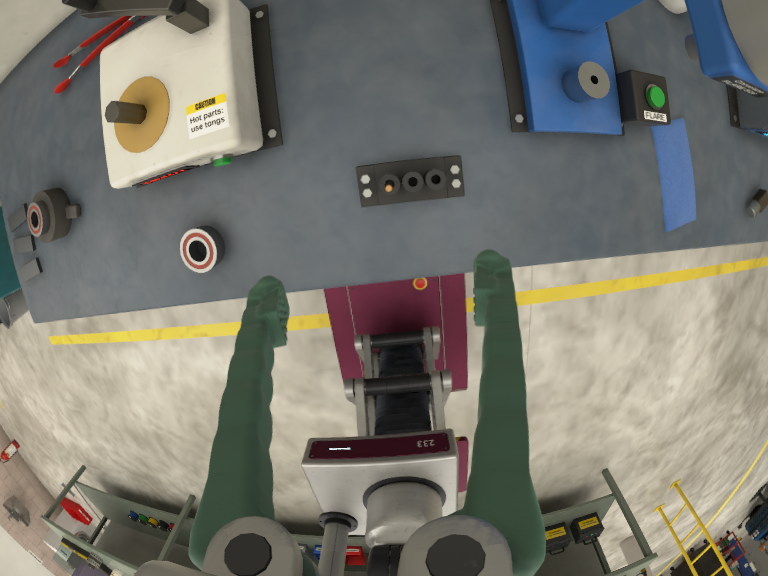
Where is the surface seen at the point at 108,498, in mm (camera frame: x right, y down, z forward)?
(-2645, 2021, 2012)

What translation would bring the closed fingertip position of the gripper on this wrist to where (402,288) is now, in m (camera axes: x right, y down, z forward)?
(0.066, 0.004, 0.979)

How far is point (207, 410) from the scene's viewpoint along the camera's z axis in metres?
1.739

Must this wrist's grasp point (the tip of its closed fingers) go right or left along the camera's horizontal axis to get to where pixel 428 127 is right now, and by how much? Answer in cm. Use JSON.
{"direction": "right", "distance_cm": 6.5}

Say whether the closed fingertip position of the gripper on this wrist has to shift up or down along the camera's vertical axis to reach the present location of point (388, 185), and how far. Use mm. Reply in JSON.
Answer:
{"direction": "up", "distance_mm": 104}

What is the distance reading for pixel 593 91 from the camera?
0.331 meters

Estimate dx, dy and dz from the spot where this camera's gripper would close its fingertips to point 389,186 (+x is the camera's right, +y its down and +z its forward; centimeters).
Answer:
(0.9, -10.3, 16.5)

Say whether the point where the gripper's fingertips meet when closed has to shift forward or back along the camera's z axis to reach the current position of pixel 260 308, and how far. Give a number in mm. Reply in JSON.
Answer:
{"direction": "back", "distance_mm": 32}

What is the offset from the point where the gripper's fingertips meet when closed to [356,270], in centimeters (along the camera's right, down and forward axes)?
(-3.9, -2.4, 33.7)

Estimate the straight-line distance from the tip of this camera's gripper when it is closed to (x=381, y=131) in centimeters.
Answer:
34.2

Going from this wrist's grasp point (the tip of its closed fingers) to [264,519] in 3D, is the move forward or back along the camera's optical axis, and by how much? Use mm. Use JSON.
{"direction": "back", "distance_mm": 124}

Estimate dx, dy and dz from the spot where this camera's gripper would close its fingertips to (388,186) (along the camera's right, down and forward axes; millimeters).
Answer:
(7, -103, 165)

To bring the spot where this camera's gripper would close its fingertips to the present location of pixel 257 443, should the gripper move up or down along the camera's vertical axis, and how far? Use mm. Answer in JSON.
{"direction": "down", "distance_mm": 41}

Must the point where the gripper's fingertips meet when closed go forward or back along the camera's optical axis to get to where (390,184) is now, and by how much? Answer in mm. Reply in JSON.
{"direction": "forward", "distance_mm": 177}

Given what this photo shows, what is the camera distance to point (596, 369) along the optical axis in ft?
5.157

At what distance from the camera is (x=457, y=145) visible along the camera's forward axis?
1.449ft

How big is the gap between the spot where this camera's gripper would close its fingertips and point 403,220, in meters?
0.325

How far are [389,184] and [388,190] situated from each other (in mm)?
11

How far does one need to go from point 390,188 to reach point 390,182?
0.205ft
